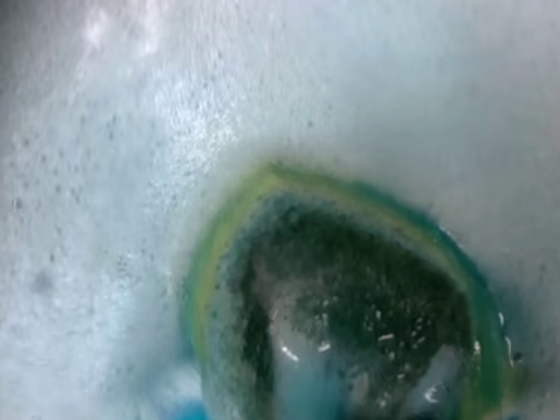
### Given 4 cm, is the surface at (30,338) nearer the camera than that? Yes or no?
No

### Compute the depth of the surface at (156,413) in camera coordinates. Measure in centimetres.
8.9 cm

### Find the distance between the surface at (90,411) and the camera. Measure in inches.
3.6 in

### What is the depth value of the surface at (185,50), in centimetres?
7.6 cm

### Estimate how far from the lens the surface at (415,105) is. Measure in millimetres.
75 mm

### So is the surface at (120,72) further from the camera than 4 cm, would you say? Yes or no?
Yes

